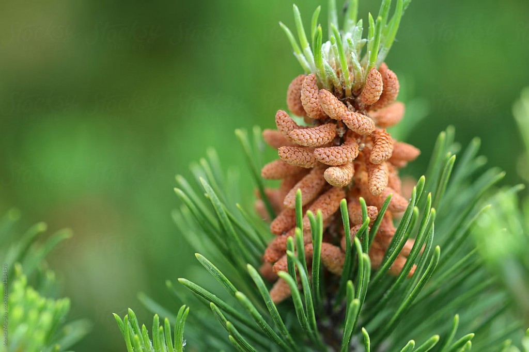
Question: Depth to the male pine cone located at <336, 169>, please. Roughly is fine.
Answer: Roughly 0.15 metres.

Question: Tell me how wide the male pine cone located at <336, 169> is. Roughly is fine.
Answer: Roughly 0.03 metres.

Question: Okay, and how long is the male pine cone located at <336, 169>? Roughly is fine.
Answer: Roughly 0.05 metres.

